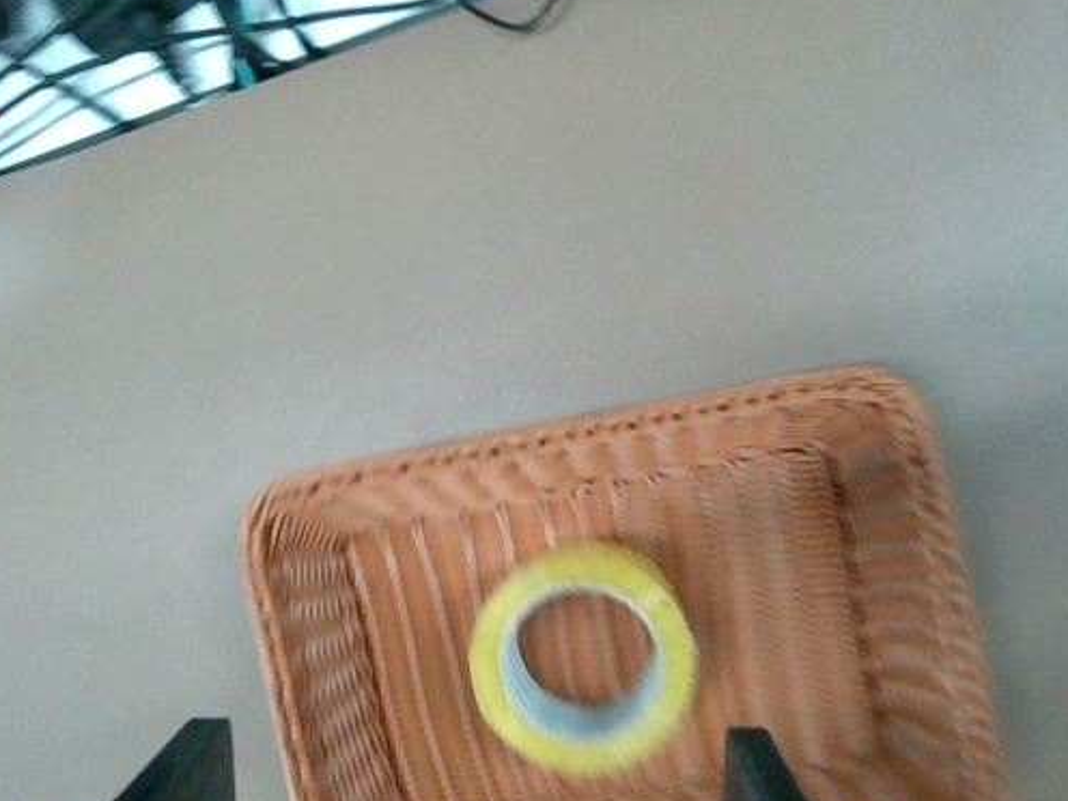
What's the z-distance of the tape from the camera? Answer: Approx. 42.9 centimeters
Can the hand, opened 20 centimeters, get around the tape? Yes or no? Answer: Yes
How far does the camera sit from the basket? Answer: Approx. 45.0 centimeters
